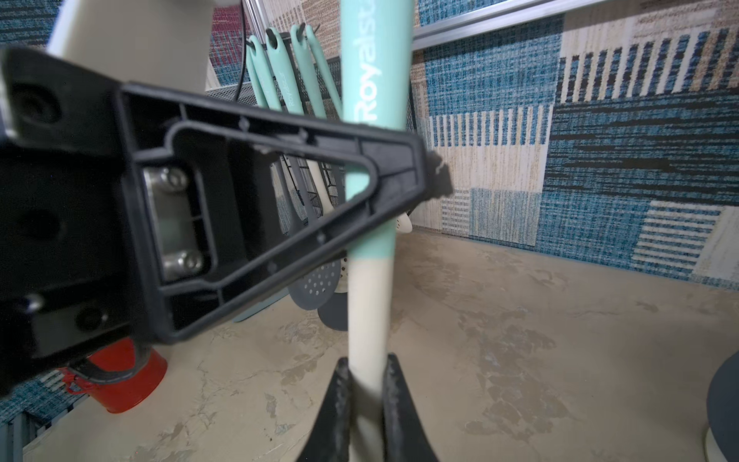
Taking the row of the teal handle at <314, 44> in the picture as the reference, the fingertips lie below it.
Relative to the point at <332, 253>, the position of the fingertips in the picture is lower.
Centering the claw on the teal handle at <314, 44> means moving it 0.064 m left and 0.133 m up.
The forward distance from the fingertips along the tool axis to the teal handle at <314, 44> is 0.305 m.
